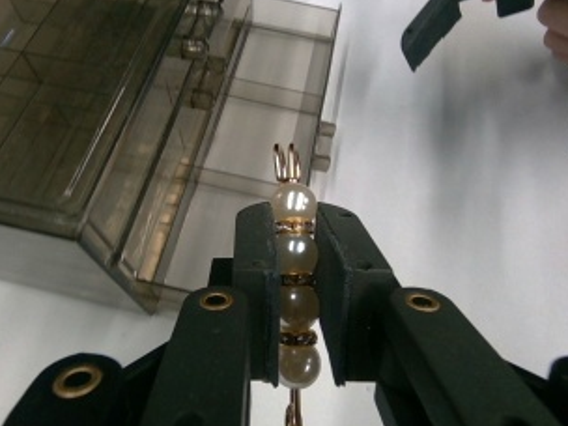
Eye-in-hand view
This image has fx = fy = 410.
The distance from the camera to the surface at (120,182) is 0.143 meters.
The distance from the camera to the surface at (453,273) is 0.237 meters.
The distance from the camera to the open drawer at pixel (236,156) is 0.260 meters.
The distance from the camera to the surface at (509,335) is 0.224 meters.
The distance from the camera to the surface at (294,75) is 0.291 meters.
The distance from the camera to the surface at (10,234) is 0.127 meters.
